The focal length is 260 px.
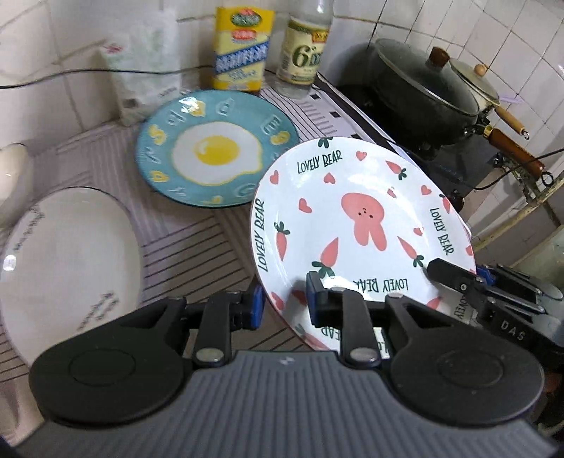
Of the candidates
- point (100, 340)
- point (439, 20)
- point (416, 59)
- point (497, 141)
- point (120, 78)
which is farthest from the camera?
point (439, 20)

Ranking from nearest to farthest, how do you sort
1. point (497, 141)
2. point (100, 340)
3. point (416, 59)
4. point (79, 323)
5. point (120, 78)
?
1. point (100, 340)
2. point (79, 323)
3. point (120, 78)
4. point (497, 141)
5. point (416, 59)

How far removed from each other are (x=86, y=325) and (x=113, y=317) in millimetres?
31

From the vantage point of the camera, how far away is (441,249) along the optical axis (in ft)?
0.652

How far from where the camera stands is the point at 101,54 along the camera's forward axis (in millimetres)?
212

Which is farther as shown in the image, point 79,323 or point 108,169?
point 108,169

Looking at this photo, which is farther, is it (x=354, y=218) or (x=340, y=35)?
(x=340, y=35)

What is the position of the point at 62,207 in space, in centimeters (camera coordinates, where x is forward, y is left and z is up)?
(21.0, 24.4, 1.2)

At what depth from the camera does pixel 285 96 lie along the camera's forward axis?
1.328 feet

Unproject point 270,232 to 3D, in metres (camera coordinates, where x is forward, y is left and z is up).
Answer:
(0.155, 0.009, -0.008)

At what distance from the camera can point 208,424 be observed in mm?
38

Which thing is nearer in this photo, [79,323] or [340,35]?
[79,323]

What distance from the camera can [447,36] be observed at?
22.56 inches

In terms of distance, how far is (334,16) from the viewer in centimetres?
37.8

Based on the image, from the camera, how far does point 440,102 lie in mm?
346

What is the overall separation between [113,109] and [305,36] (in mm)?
303

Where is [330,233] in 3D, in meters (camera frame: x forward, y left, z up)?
(0.178, -0.030, -0.010)

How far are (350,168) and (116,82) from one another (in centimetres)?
30.0

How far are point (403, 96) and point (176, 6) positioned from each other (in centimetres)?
38.1

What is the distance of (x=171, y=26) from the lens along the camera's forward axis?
0.783 ft

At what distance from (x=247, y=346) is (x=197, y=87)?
0.377 m

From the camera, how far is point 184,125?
31.6cm

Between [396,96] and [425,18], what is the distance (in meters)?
0.384
